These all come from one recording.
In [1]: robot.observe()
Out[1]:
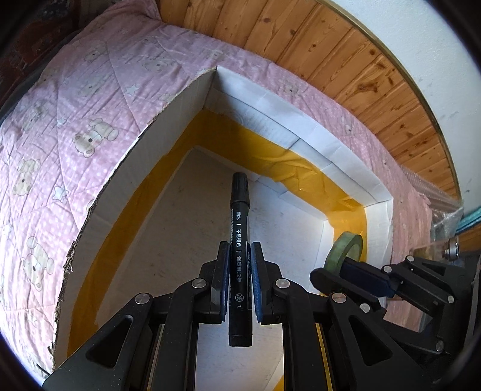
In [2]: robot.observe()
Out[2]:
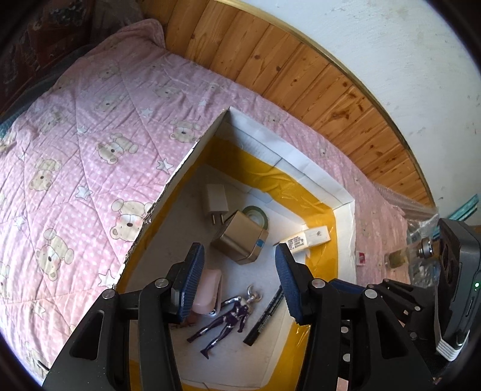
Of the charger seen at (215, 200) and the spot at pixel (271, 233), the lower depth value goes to the charger seen at (215, 200).
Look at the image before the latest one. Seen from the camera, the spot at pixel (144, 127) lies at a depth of 20.8 cm.
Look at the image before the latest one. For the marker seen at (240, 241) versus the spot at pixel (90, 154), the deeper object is the spot at pixel (90, 154).
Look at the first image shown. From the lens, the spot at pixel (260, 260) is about 9.8 cm away.
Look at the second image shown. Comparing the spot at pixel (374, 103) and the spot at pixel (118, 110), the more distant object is the spot at pixel (374, 103).
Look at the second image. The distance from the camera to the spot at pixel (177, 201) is 24.5 cm.
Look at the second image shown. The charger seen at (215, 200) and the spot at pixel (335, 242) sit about 18.4 cm from each other.
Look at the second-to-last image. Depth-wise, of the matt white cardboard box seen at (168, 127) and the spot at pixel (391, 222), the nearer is the matt white cardboard box seen at (168, 127).
